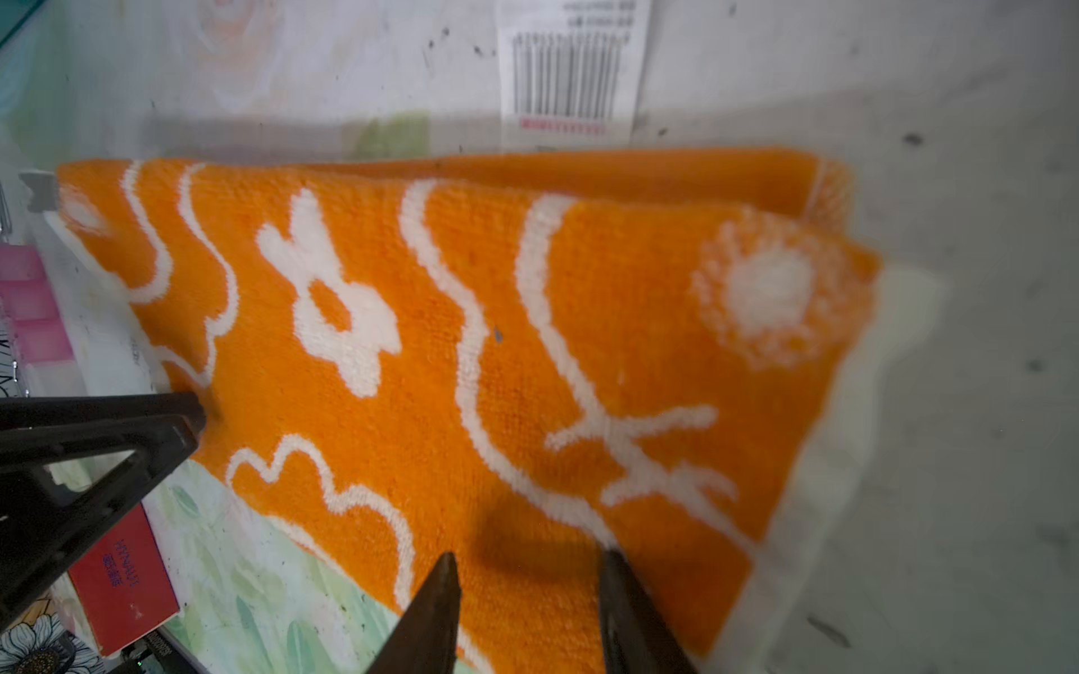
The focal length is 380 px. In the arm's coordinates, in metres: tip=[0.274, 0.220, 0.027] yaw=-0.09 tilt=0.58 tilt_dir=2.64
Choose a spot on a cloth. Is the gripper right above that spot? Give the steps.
Cloth: pixel (515, 361)
Going straight down, the gripper lands at: (534, 559)
Error right in the image ≈ -0.003 m
Error up in the image ≈ 0.049 m
Image right, in the arm's axes = (cos(yaw), sin(yaw)) = (cos(-0.09), sin(-0.09)) = (0.996, -0.090)
Image up, in the arm's axes = (-sin(yaw), cos(yaw)) = (0.090, 0.996)
Move = error right · image right + error up · image up = -0.003 · (0.996, -0.090) + 0.049 · (0.090, 0.996) = (0.001, 0.049) m
Target = tip + move = (0.274, 0.220) + (0.001, 0.049) = (0.275, 0.269) m
Length of the move = √(0.001² + 0.049²) = 0.049 m
Lined up (within 0.02 m)? 0.049 ≥ 0.02, so no
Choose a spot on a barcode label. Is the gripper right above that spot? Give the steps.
Barcode label: pixel (563, 66)
Going straight down, the gripper lands at: (534, 559)
Error right in the image ≈ 0.002 m
Error up in the image ≈ 0.108 m
Image right, in the arm's axes = (cos(yaw), sin(yaw)) = (cos(-0.09), sin(-0.09)) = (0.996, -0.090)
Image up, in the arm's axes = (-sin(yaw), cos(yaw)) = (0.090, 0.996)
Move = error right · image right + error up · image up = 0.002 · (0.996, -0.090) + 0.108 · (0.090, 0.996) = (0.012, 0.107) m
Target = tip + move = (0.274, 0.220) + (0.012, 0.107) = (0.286, 0.327) m
Length of the move = √(0.012² + 0.107²) = 0.108 m
Lined up (within 0.02 m)? 0.108 ≥ 0.02, so no
